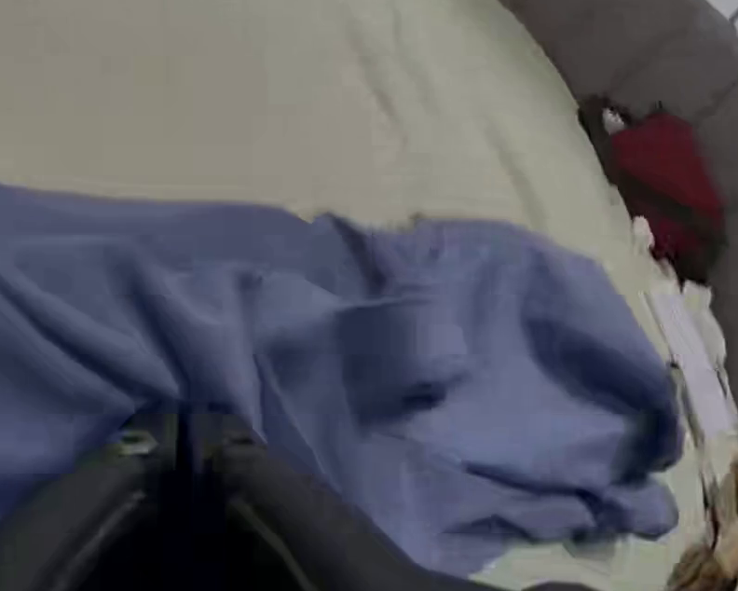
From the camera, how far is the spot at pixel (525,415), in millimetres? 237 millimetres
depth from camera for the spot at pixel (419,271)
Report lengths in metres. 0.258 metres
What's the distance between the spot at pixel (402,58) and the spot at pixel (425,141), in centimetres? 11.4 centimetres
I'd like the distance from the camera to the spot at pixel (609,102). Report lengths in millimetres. 880 millimetres
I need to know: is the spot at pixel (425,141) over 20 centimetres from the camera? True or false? True
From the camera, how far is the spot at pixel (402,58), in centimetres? 42.8 centimetres
